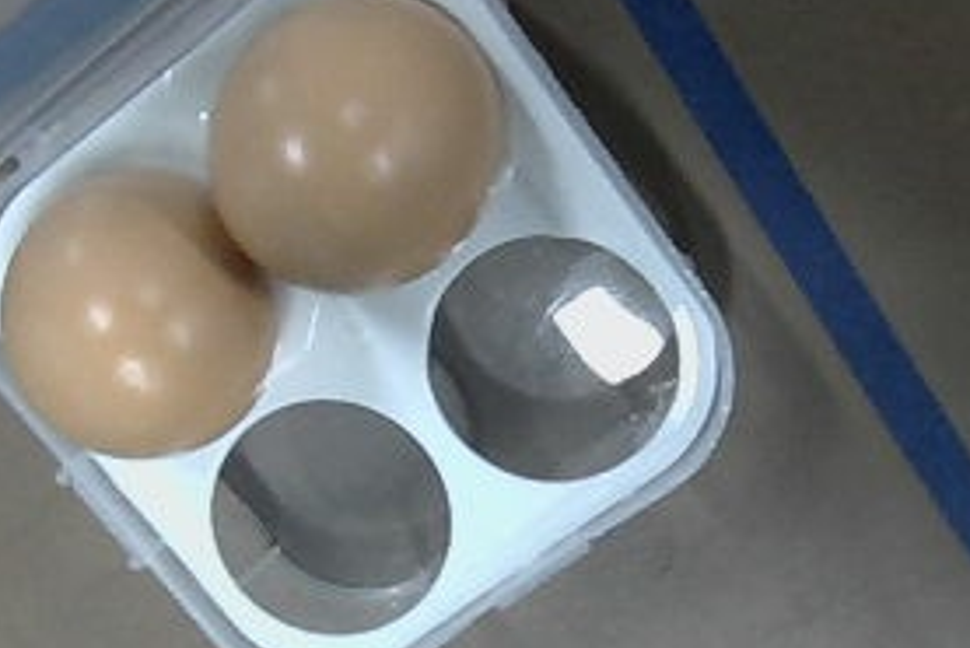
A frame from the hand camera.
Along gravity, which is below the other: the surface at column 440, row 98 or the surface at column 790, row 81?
The surface at column 790, row 81.

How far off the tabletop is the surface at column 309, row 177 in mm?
57 mm.

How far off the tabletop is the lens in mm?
280 mm.

